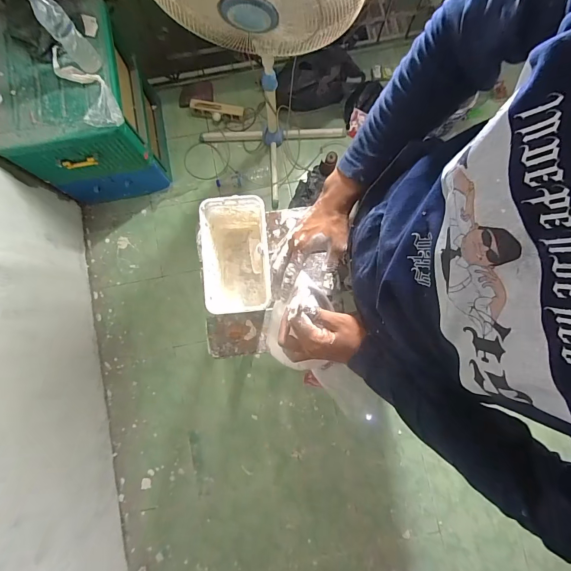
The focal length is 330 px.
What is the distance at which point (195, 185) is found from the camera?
1.436 metres

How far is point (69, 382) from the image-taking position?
118.9cm

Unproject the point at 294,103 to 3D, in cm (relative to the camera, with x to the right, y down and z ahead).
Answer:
(3.7, -74.9, 137.8)

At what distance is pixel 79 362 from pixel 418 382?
1.269 m

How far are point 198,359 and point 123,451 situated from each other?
1.517 feet

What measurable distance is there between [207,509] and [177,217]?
118.9 cm

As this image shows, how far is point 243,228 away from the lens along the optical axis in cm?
71.1

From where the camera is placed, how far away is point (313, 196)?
4.520ft

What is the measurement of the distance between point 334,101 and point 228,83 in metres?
0.464

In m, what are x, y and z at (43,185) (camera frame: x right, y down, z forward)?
(-0.862, -0.354, 1.192)

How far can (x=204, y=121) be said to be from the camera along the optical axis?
4.754ft

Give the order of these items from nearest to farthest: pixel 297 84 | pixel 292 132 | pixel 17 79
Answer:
1. pixel 17 79
2. pixel 297 84
3. pixel 292 132

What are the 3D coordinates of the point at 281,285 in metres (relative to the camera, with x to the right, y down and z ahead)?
(-0.006, 0.000, 0.494)

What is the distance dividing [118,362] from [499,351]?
1.404m

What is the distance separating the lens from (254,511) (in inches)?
52.33

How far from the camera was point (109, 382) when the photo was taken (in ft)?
4.431

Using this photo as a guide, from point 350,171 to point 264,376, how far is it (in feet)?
3.593

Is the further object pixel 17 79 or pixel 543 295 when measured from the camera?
pixel 17 79

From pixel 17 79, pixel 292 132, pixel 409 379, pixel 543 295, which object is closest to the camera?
pixel 543 295

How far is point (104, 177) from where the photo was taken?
1.219 m

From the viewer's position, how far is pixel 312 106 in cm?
142.1

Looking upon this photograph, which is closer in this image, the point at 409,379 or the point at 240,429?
the point at 409,379

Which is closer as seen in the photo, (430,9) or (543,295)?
(543,295)
